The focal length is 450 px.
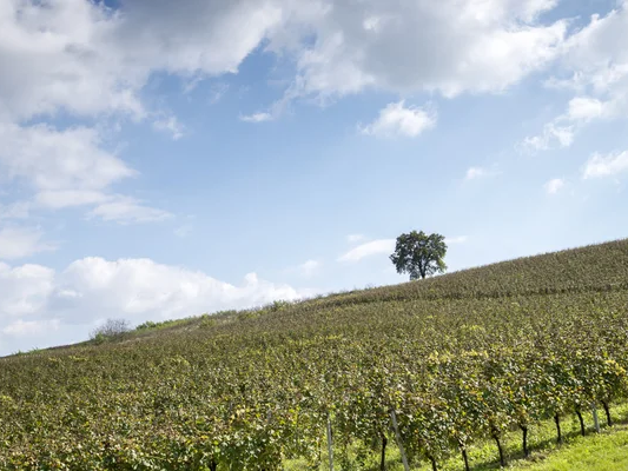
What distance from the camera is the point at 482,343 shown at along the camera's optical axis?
2102 cm

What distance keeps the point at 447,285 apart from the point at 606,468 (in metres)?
42.6

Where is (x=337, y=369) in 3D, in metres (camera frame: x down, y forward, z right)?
(6.09, 20.22, 1.09)

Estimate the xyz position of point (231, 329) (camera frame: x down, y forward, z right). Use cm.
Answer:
(1007, 4807, -880)

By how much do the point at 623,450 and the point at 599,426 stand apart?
94.8 inches

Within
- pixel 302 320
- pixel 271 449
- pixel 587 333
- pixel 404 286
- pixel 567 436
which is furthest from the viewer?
pixel 404 286

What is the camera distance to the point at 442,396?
41.0 feet

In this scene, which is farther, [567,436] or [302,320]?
[302,320]

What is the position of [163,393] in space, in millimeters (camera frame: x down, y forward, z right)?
(6929, 19666, -6565)

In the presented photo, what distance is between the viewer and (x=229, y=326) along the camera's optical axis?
170ft

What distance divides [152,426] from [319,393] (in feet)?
16.9

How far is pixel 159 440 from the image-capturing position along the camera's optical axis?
10491 mm

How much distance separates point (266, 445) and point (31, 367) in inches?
1358

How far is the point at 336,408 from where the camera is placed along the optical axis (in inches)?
532

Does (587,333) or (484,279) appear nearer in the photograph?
(587,333)

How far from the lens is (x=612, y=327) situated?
771 inches

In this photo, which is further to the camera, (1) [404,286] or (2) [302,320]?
(1) [404,286]

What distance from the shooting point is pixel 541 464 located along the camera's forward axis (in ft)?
38.5

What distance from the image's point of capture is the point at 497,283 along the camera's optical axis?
156ft

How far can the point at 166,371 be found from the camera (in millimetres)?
28196

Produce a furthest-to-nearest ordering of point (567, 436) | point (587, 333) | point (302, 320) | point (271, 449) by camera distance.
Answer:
point (302, 320) > point (587, 333) > point (567, 436) > point (271, 449)

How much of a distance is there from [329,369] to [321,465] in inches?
264

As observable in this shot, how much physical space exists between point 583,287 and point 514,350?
92.0 ft
